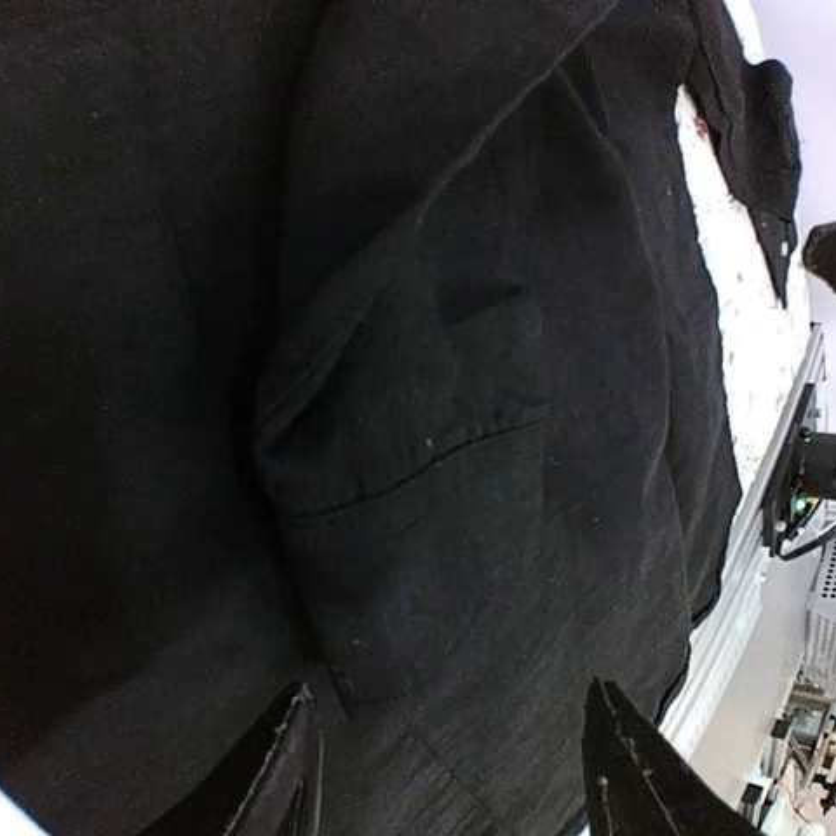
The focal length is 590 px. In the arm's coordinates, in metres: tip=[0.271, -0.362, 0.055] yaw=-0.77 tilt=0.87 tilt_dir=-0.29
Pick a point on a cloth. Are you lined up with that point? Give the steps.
Cloth: pixel (377, 239)
Going straight down, the gripper lands at: (313, 633)
Offset right in the image ~ 0.010 m
Offset up in the image ~ 0.083 m
Image right, in the arm's axes = (cos(yaw), sin(yaw)) = (cos(-0.77), sin(-0.77)) = (0.718, -0.696)
Image up, in the arm's axes = (-sin(yaw), cos(yaw)) = (0.696, 0.718)
Move = offset right * image right + offset up * image up = 0.010 * (0.718, -0.696) + 0.083 * (0.696, 0.718) = (0.065, 0.053) m
Goal = tip + move = (0.271, -0.362) + (0.065, 0.053) = (0.336, -0.309) m
Distance to move = sqrt(0.065**2 + 0.053**2) = 0.084 m
Lined up (within 0.02 m)? 0.084 >= 0.02, so no
